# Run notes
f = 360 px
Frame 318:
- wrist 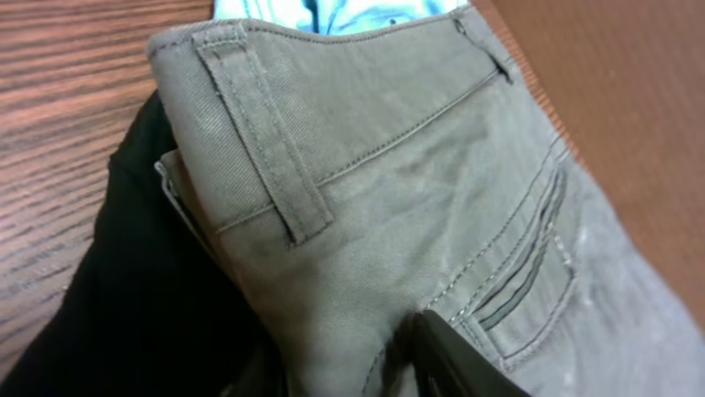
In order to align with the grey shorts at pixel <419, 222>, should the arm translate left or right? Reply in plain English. Right, no doubt.
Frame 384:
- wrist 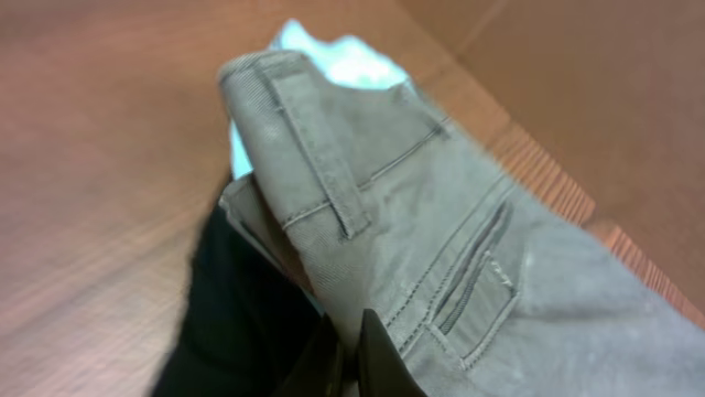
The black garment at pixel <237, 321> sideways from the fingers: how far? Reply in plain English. 6.0 cm left, approximately.
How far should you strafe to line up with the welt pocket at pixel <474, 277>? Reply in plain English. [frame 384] Approximately 7.4 cm right.
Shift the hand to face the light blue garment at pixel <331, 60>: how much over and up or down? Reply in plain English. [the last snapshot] Move 1.6 cm left and 5.2 cm up to align with the light blue garment at pixel <331, 60>.
